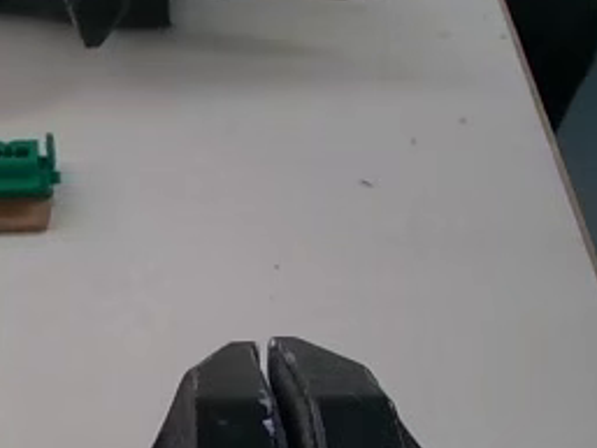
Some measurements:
**Could you check which is nearer to the camera, the spot at [516, 247] or the spot at [565, 421]?**
the spot at [565, 421]

**What is the distance between the camera and the spot at [196, 233] (millimeters)?**
247 mm

**i need the depth for the spot at [110, 175]
I need it in millimeters.**
258 mm

**depth of the spot at [128, 182]
I need it in millimeters.**
257 mm

**Depth to the spot at [142, 268], please. I need it in millimeters.**
237 mm

**how about the spot at [261, 52], is it farther than 210 mm from the camera**
yes

**What's the straight distance from the spot at [142, 268] over to the spot at [261, 52] (millimeters)?**
98 mm

